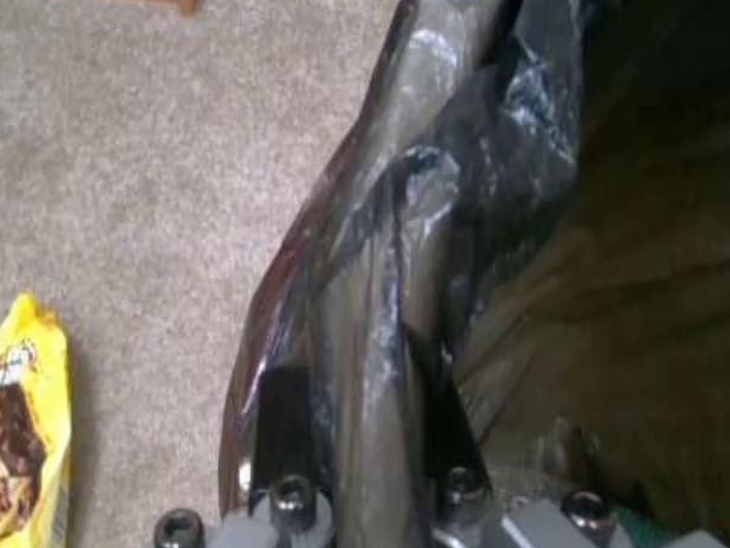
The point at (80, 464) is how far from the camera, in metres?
0.362 m
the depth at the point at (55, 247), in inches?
17.3 in
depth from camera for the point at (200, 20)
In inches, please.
23.6 in
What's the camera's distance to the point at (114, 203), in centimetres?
46.8 cm
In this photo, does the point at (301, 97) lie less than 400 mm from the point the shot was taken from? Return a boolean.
False
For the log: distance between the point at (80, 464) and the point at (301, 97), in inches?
12.7 in
